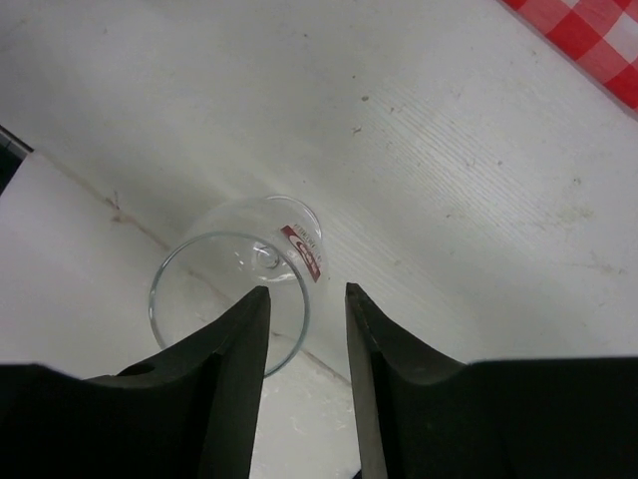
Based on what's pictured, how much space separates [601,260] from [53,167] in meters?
0.49

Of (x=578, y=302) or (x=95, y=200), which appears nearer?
(x=95, y=200)

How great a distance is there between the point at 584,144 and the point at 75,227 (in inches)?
17.61

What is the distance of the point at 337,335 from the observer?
361 mm

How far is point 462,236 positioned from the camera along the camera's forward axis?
0.35 m

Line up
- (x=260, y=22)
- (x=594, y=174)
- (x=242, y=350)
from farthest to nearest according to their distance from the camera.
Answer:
(x=594, y=174) > (x=260, y=22) > (x=242, y=350)

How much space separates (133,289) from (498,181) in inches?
13.20

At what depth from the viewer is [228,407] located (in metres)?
0.08

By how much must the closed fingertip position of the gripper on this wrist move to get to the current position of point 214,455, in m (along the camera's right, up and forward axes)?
(-0.014, -0.019, -0.078)

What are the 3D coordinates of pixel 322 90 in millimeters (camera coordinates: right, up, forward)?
(1, 127, 328)

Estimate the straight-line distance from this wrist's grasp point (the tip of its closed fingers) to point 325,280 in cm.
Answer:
20.3

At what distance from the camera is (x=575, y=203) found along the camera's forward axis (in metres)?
0.35

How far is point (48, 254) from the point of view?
13.34 inches

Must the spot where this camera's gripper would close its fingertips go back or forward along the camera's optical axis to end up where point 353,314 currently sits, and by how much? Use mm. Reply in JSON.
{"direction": "back", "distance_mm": 35}

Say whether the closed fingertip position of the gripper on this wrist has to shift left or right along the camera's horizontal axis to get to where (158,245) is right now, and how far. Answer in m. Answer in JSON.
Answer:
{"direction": "left", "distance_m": 0.136}

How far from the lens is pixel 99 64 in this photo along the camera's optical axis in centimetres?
32.0

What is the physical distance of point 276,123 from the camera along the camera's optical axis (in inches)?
13.04

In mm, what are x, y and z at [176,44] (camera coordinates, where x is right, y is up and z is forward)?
(-118, 162, 320)

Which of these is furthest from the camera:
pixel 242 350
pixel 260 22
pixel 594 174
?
pixel 594 174

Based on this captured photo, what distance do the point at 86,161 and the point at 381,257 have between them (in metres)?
0.27

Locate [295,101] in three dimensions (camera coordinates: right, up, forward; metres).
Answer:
(-0.021, 0.118, 0.329)

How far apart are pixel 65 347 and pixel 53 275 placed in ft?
0.22

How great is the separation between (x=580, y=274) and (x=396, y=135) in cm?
21.3

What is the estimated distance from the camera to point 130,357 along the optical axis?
0.35 m

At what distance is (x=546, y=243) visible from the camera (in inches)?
13.88

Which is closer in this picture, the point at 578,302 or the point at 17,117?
the point at 17,117

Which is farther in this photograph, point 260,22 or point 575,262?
point 575,262
